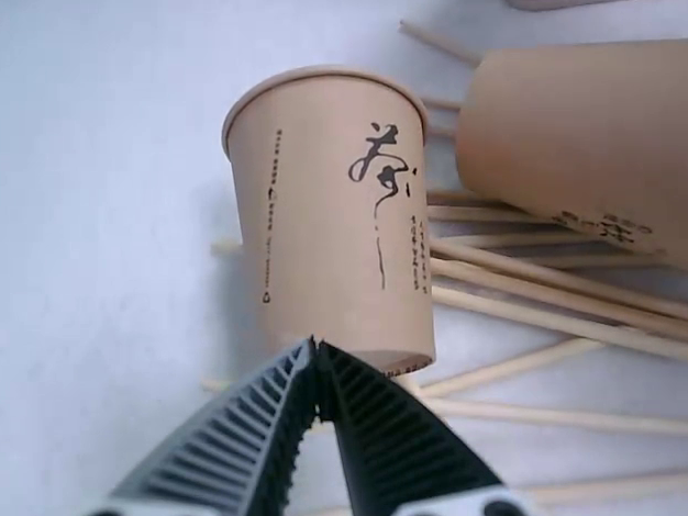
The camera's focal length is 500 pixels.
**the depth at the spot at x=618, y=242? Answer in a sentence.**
The depth of the spot at x=618, y=242 is 144 millimeters.

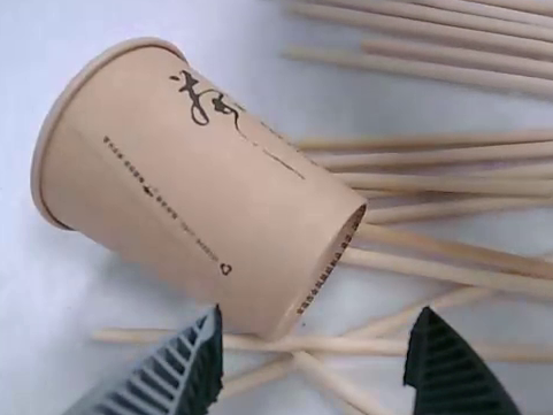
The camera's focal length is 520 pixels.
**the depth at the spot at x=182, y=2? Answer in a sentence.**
The depth of the spot at x=182, y=2 is 231 millimeters.

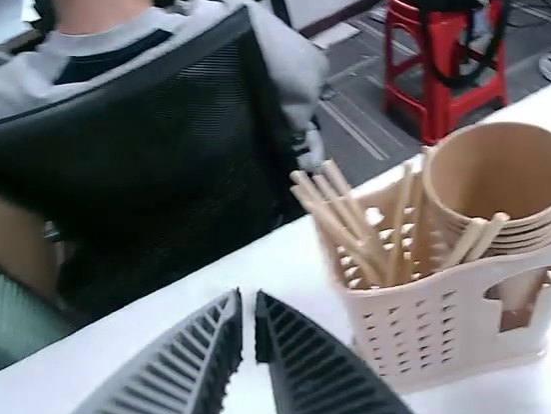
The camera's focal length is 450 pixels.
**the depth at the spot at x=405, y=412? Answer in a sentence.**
The depth of the spot at x=405, y=412 is 83 millimeters.

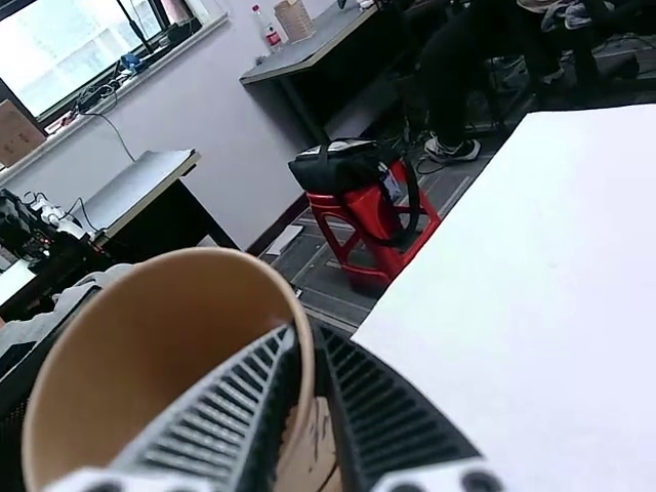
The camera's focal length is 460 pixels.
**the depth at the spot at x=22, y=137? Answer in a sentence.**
The depth of the spot at x=22, y=137 is 1800 millimeters.

